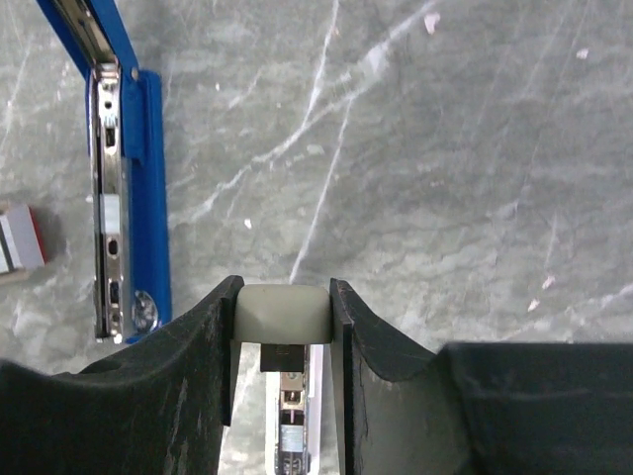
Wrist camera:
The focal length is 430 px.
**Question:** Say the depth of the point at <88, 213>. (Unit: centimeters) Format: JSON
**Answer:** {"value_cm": 24.3}

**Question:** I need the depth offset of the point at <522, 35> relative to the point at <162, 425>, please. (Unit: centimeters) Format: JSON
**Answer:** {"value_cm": 15.1}

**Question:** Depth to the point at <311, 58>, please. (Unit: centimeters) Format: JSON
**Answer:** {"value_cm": 22.4}

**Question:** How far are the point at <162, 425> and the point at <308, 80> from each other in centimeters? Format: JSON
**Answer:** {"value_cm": 19.7}

